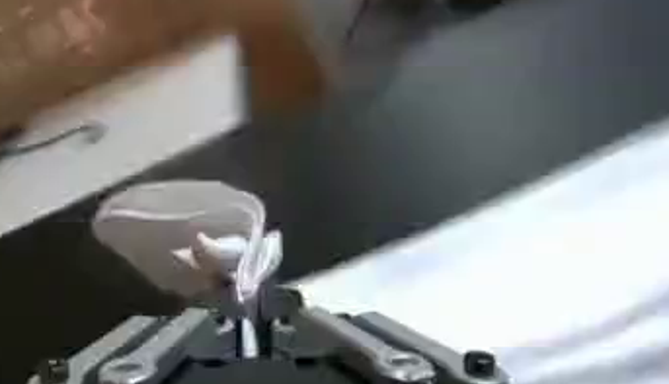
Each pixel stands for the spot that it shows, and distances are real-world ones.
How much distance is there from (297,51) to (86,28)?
47.5 cm

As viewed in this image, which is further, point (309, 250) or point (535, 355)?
point (309, 250)

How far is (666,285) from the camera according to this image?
0.30 metres

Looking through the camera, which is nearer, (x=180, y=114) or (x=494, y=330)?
(x=494, y=330)

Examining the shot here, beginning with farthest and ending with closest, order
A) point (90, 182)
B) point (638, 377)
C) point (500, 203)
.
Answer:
point (90, 182)
point (500, 203)
point (638, 377)

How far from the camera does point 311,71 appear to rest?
114.1cm

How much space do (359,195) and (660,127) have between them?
0.18 m

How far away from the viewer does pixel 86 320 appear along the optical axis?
0.46m

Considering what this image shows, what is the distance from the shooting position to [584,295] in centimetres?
31.5

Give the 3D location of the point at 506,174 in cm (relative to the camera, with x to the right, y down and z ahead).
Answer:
(10.1, -1.2, 41.5)

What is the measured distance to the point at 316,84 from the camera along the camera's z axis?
3.781 ft

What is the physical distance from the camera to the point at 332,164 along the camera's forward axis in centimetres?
51.9

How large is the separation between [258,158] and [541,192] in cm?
27.0

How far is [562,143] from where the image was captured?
42.0 centimetres

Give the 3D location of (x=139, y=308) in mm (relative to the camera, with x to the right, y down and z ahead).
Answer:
(-140, 84, 450)

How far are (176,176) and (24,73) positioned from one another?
0.86m

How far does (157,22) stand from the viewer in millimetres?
1268

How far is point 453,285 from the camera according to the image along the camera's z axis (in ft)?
1.16

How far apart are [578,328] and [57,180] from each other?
2.276ft

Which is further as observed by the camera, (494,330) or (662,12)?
(662,12)

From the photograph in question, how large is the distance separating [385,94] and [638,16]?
198 millimetres

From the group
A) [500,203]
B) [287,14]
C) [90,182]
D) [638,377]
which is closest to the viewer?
[638,377]

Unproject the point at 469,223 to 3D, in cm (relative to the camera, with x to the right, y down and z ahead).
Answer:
(7.4, 1.7, 39.1)
